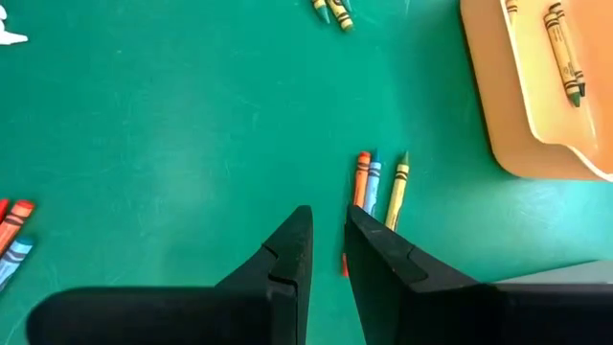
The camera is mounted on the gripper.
**Relative to the orange crayon at x=22, y=209, does the yellow-green crayon at x=552, y=24 belong to the background or the foreground of the shot?
A) the foreground B) the background**
B

**If objects were handed over in order from the top of the image to the bottom, which of the orange crayon at x=22, y=209 or the yellow-green crayon at x=552, y=24 would be handed over first?
A) the yellow-green crayon B) the orange crayon**
A

**To get the yellow-green crayon at x=552, y=24 sharp after focusing on the orange crayon at x=22, y=209, would the focus have to move closer in?
A) yes B) no**
B

**If the arm reached for the image centre instead of the yellow-green crayon at x=552, y=24, which way would it need to shift to reach the yellow-green crayon at x=552, y=24, left or right?
A) left B) right**
B

**If the photo were rotated 180 degrees, which side of the orange crayon at x=22, y=209 would the yellow-green crayon at x=552, y=24 be on, left or right?
A) right B) left**
B

